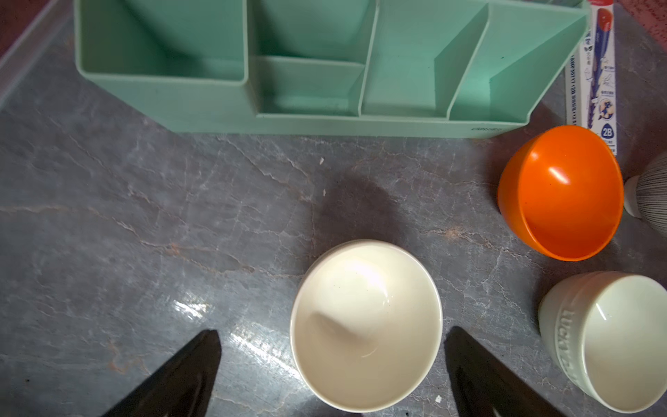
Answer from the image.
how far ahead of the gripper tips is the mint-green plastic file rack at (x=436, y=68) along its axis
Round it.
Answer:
Approx. 18 cm
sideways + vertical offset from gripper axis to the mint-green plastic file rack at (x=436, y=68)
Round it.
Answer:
Right by 10 cm; up by 10 cm
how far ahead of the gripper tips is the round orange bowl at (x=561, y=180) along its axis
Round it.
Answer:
Approx. 17 cm
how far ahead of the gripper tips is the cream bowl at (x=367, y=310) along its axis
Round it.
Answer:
Approx. 8 cm
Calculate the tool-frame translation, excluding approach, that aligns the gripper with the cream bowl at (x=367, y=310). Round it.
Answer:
Right by 3 cm; down by 8 cm
